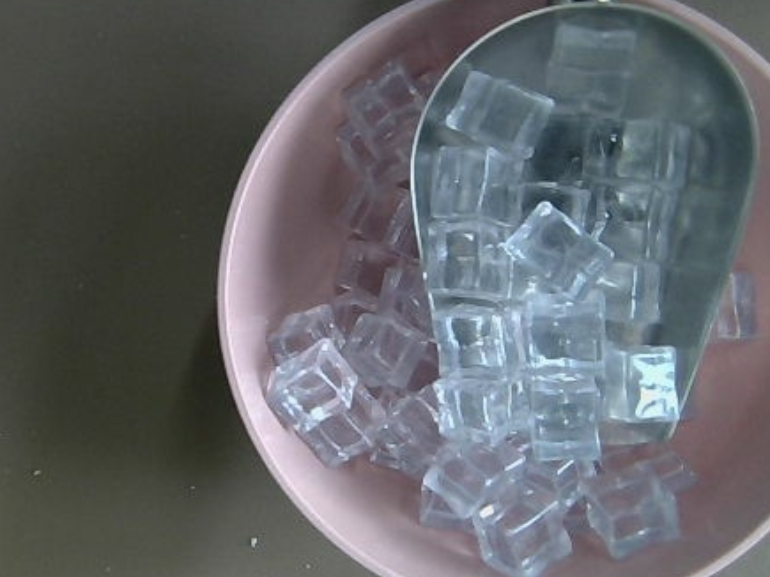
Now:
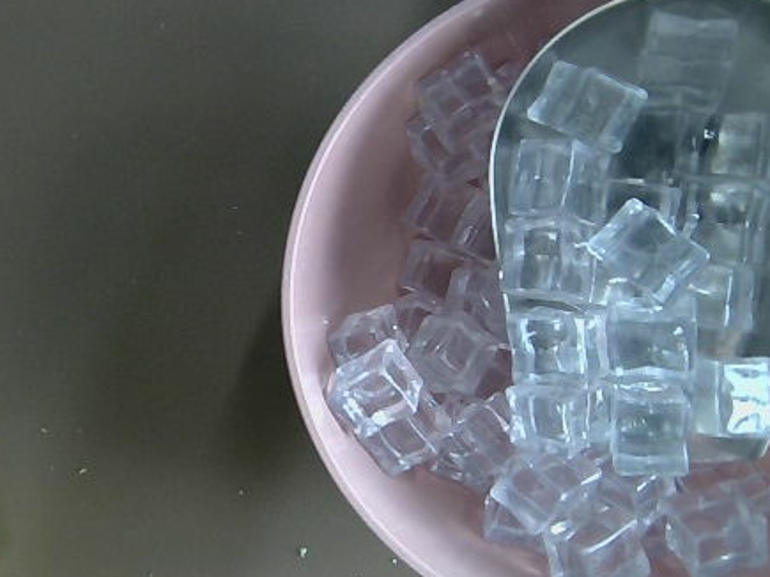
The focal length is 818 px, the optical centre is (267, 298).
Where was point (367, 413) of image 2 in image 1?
[306, 409]
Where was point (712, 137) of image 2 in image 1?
[617, 141]
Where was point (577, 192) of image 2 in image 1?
[494, 195]
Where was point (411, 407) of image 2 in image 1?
[345, 403]
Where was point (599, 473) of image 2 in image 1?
[522, 459]
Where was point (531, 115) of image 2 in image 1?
[450, 123]
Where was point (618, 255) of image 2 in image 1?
[531, 255]
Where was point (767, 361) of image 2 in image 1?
[671, 350]
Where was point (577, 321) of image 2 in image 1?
[495, 318]
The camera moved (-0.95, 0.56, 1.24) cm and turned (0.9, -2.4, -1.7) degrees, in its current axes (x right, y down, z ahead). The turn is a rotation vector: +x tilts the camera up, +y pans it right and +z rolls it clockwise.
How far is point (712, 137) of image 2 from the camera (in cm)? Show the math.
In image 1: (617, 141)
Lens distortion: small
Without the rotation = (617, 141) rotated by (-0.9, 2.4, 1.7) degrees = (662, 163)
Shift in x = 662 - 712 = -50 px
Pixels from centre = 662 - 267 = 395 px
Depth = (focal length * move right - pixels from centre * move ahead) / shift = (818 * (-0.95) - 395 * 1.24) / (-50) = (-777.1 - 489.8) / (-50) = -1266.9 / (-50) = 25.3 cm
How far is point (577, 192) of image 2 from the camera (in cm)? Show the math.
In image 1: (494, 195)
Lens distortion: small
Without the rotation = (494, 195) rotated by (-0.9, 2.4, 1.7) degrees = (534, 214)
Shift in x = 534 - 577 = -43 px
Pixels from centre = 534 - 267 = 267 px
Depth = (focal length * move right - pixels from centre * move ahead) / shift = (818 * (-0.95) - 267 * 1.24) / (-43) = (-777.1 - 331.08) / (-43) = -1108.18 / (-43) = 25.8 cm
